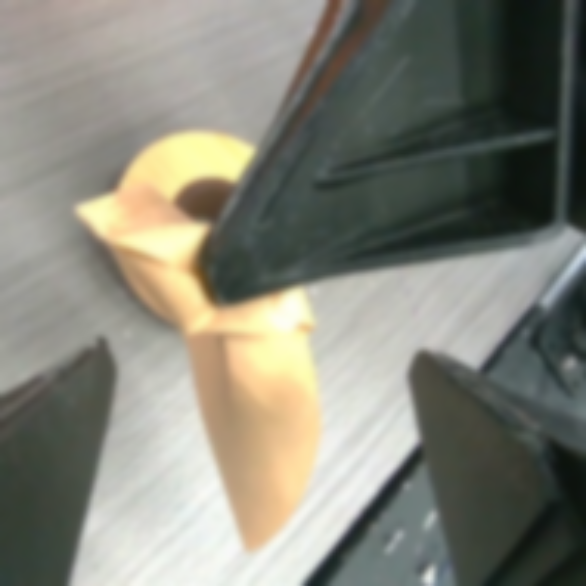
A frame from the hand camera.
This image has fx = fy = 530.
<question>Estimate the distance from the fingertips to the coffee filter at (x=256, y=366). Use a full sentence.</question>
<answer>From the end effector fingertips to the coffee filter at (x=256, y=366) it is 9 mm.</answer>
